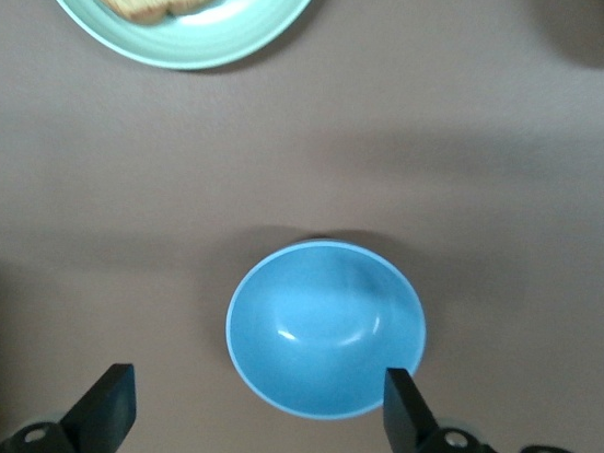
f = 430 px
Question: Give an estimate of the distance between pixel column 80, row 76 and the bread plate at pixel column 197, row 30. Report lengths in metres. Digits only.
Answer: 0.094

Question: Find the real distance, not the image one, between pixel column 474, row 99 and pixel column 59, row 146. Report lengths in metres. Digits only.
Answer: 0.305

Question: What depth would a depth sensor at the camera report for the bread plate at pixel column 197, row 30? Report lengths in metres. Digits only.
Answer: 0.283

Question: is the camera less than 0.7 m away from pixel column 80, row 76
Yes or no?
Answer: Yes

